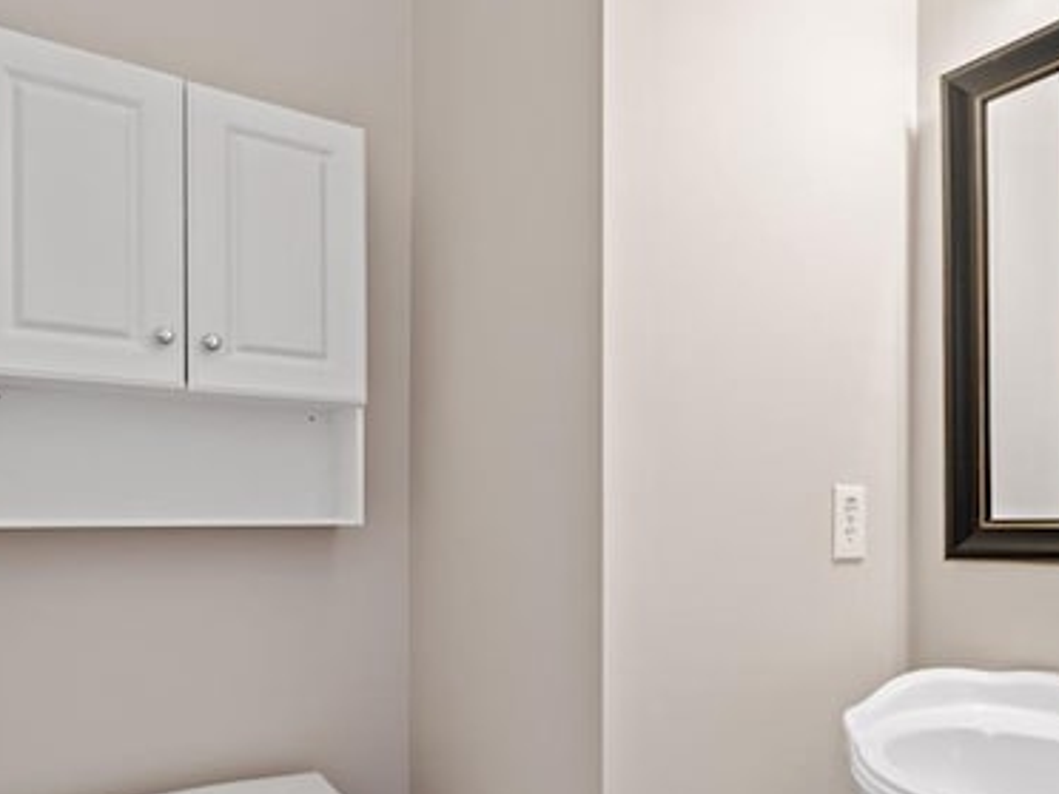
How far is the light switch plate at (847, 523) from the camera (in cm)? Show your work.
Opposite edges: (850, 483), (848, 562)
True span ≈ 13.0 cm
Apparent span = √((850 − 848)² + (562 − 483)²) = 79 px
Focal length ≈ 840 px
Depth = focal length × true span / apparent span = 840 × 13.0 / 79 = 138.2 cm
